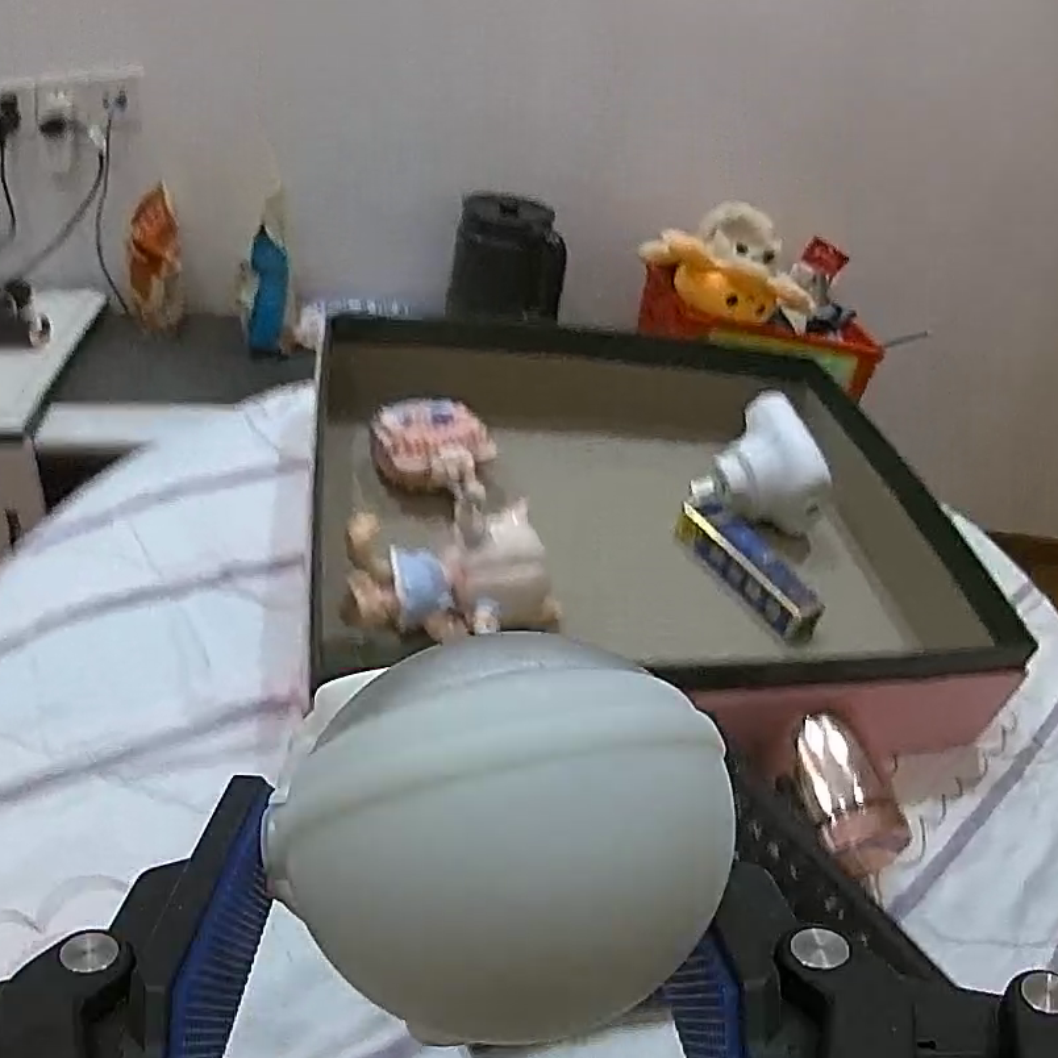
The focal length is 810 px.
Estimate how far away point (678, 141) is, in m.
1.060
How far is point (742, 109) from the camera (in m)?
1.023
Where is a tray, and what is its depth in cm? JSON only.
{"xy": [607, 423], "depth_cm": 44.2}
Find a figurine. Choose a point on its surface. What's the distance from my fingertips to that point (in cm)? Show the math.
Where the fingertips would meet: at (442, 796), depth ≈ 13.1 cm
Figurine: at (490, 583), depth ≈ 29.5 cm
Forward = object depth − fingertip depth = 29.5 − 13.1 = 16.4 cm
Right of the fingertips ≈ 1.7 cm
Down from the fingertips ≈ -3.5 cm
Straight-line distance = √(forward² + right² + down²) = √(16.4² + 1.7² + (-3.5)²) = 16.9 cm
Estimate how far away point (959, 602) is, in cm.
31.2
